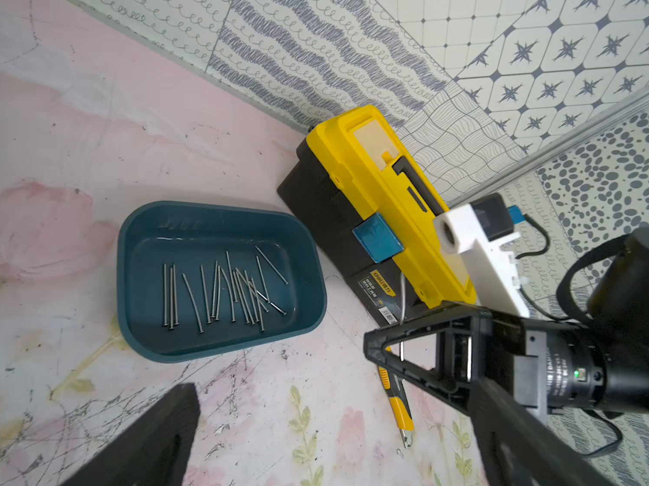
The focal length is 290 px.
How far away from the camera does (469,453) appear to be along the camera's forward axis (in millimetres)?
572

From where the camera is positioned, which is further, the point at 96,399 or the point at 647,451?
the point at 647,451

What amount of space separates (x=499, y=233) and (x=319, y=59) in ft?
1.581

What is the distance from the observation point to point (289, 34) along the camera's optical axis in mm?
503

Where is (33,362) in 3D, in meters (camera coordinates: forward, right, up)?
(0.275, -0.263, -0.101)

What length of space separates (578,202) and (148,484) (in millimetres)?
935

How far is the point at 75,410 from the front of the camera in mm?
279

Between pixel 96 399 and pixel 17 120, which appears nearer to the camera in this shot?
pixel 96 399

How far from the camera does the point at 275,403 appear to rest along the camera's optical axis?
389mm

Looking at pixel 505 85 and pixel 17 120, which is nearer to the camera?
pixel 17 120

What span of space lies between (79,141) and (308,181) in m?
0.294

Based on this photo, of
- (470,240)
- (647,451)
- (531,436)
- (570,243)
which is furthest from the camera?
(570,243)

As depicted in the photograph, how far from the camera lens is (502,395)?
84 millimetres

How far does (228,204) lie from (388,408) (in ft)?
1.348

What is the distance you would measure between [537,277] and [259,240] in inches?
28.45

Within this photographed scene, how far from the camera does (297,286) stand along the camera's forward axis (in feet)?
1.522

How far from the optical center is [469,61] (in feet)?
1.853

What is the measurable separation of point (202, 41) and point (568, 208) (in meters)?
0.897

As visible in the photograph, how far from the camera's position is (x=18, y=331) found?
10.88 inches

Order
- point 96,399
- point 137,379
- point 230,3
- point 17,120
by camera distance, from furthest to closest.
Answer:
point 230,3 > point 17,120 > point 137,379 > point 96,399

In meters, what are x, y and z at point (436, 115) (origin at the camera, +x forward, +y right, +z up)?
(0.668, 0.264, 0.281)

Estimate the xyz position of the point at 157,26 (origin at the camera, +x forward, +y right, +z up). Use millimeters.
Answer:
(482, -276, 337)

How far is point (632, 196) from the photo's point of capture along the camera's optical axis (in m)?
0.620
